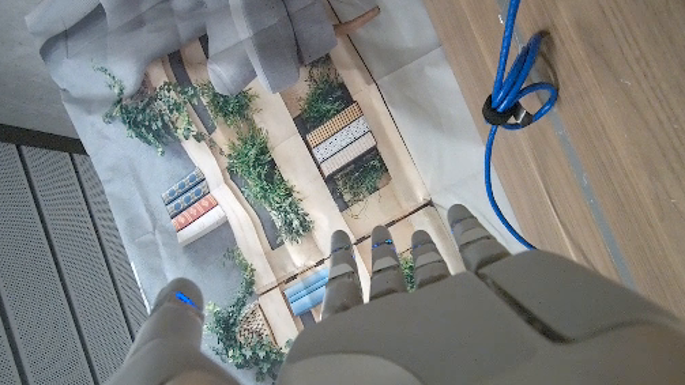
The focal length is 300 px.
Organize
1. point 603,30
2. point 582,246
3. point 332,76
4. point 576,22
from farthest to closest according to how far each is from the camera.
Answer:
point 332,76, point 582,246, point 576,22, point 603,30

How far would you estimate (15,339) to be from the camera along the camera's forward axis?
1.022m

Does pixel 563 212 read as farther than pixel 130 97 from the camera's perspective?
No

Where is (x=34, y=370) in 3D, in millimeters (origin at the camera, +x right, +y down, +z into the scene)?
(-1109, 591, 1028)

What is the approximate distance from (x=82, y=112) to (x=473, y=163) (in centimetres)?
98.1

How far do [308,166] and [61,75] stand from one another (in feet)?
2.478

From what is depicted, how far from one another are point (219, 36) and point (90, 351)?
1328 mm

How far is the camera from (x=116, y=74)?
0.776 m

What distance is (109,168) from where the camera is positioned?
2.721 feet

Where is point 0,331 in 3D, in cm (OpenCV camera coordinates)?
(-118.6, 44.4, 99.7)

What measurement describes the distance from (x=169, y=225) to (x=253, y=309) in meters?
0.312

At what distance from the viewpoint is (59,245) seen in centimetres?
129.7

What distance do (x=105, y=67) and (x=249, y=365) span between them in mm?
779

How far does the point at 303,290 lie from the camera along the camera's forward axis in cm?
70.7

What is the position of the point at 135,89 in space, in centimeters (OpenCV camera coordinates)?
(-51.1, -23.2, 75.6)

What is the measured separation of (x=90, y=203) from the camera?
5.029 ft

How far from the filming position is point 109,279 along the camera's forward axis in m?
1.441

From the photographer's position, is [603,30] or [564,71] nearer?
[603,30]

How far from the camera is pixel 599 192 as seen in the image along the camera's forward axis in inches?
11.75

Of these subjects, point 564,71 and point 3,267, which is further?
point 3,267

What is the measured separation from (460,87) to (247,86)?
17.60 inches

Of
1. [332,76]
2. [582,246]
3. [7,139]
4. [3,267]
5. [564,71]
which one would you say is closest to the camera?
[564,71]

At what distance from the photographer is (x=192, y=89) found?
69.4 cm
